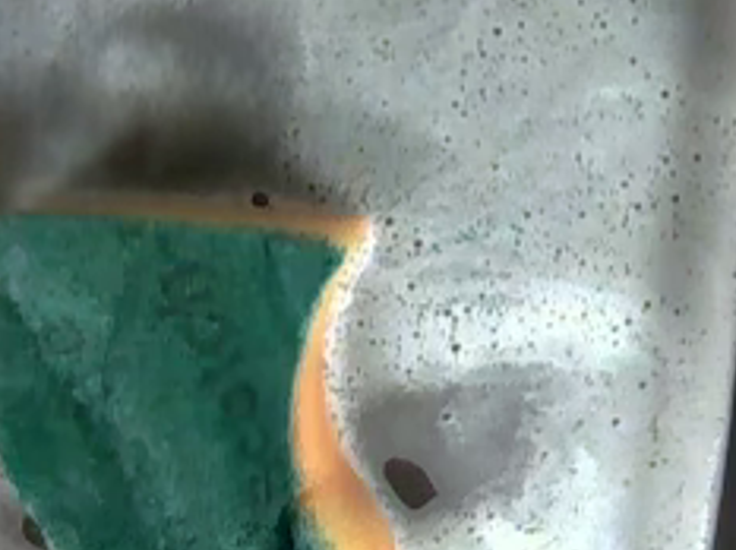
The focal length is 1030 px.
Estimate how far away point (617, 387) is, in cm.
23.1
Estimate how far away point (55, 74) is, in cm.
20.7
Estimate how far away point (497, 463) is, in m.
0.230
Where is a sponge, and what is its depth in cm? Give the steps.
Location: (143, 320)
Edges: (35, 519), (362, 485)
Span in the image = √((362 − 35)² + (519 − 485)²) = 329 px
Real span ≈ 6.3 cm
Depth = focal length × real span ÷ span in the image = 1030 × 6.3 ÷ 329 = 19.7 cm
